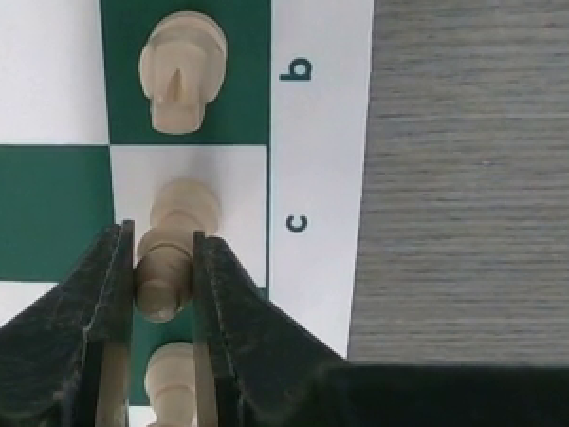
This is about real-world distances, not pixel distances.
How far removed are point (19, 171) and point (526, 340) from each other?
5.16 inches

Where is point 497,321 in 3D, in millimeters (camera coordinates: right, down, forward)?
(52, 26, 194)

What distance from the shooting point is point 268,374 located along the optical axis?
8.0 centimetres

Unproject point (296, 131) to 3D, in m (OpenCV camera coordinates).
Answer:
(0.002, -0.018, 0.169)

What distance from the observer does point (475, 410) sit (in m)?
0.036

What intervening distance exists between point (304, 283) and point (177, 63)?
0.249ft

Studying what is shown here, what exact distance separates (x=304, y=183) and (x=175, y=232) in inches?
1.50

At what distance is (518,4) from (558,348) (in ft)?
0.287

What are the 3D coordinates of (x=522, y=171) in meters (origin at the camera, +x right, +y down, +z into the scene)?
(0.053, -0.010, 0.177)

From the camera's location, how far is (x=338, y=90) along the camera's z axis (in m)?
0.165

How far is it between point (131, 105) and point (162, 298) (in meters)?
0.049

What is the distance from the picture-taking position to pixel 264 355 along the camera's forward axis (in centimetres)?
8.7

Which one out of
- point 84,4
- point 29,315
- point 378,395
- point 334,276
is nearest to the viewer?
point 378,395

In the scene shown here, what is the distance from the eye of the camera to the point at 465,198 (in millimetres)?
179

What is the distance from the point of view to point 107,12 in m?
0.155

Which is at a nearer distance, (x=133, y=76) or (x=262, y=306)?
(x=262, y=306)

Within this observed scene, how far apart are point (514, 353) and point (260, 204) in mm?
76

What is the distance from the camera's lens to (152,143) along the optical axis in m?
0.168

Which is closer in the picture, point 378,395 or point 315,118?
point 378,395

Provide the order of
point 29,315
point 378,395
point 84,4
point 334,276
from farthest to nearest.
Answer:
point 334,276 → point 84,4 → point 29,315 → point 378,395

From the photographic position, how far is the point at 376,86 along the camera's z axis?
166 mm

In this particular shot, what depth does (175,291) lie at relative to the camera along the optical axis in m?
0.139

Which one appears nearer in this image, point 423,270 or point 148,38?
point 148,38
